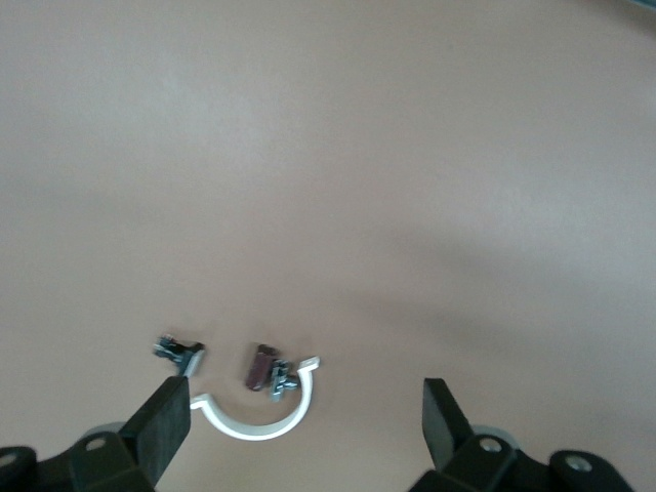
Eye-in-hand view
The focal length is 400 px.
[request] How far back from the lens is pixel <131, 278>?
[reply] roughly 559 mm
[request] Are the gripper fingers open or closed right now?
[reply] The gripper fingers are open, with a wide gap between them.
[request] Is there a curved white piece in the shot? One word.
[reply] Yes
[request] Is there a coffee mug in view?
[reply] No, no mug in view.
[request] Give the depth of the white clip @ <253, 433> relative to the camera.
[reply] roughly 585 mm
